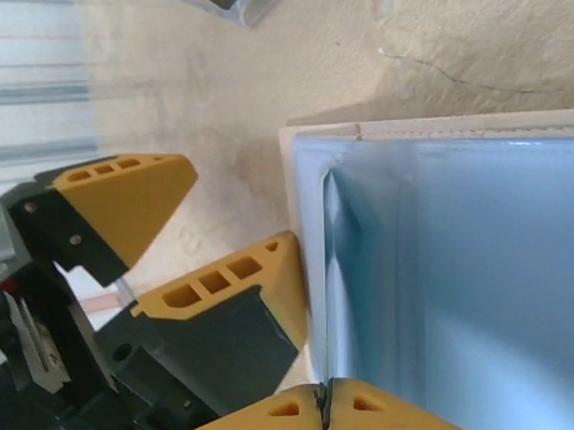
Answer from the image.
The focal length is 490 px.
Query: Let me know the depth of the surface at (x=368, y=29). A rough figure will do.
Result: 14 centimeters
Query: Depth order question: does the surface at (x=445, y=225) come after the surface at (x=324, y=45) going away from the camera? Write 1 for yes and 0 for no.
Result: 0
Query: When you look at this photo, can you tell me which of the two, the surface at (x=74, y=316) or the surface at (x=520, y=380), is positioned farther away from the camera that took it?
Result: the surface at (x=74, y=316)
Query: Is the separation between the surface at (x=40, y=279) and the camera under 34 centimeters? Write 1 for yes and 0 for no.
Result: 1
